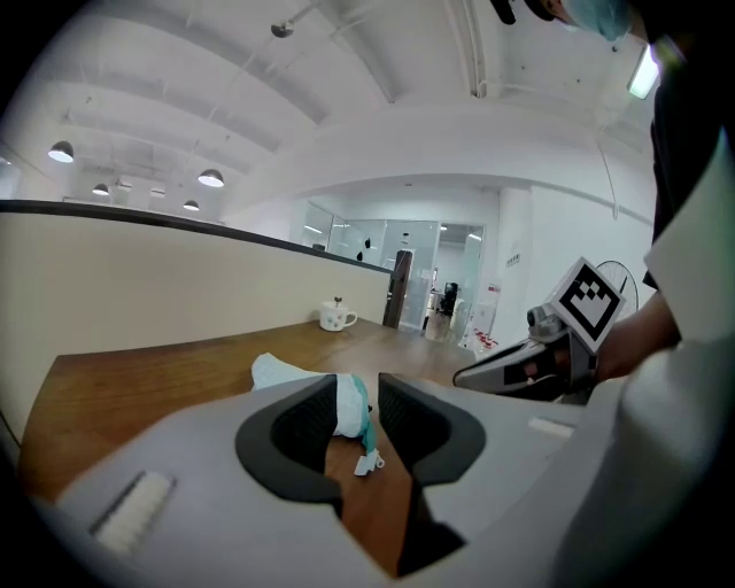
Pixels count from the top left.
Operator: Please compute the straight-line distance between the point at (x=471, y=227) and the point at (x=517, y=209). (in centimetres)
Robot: My estimate is 166.9 centimetres.
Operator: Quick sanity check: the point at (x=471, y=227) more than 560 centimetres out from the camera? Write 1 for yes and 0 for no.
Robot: 0
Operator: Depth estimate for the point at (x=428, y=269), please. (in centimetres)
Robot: Around 364.5 centimetres.
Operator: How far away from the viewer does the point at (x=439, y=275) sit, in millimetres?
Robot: 4111 millimetres from the camera.
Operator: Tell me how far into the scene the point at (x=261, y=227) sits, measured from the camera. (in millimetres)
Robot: I'd say 3574 millimetres.
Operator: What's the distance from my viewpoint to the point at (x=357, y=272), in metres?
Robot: I'd estimate 0.904 metres.
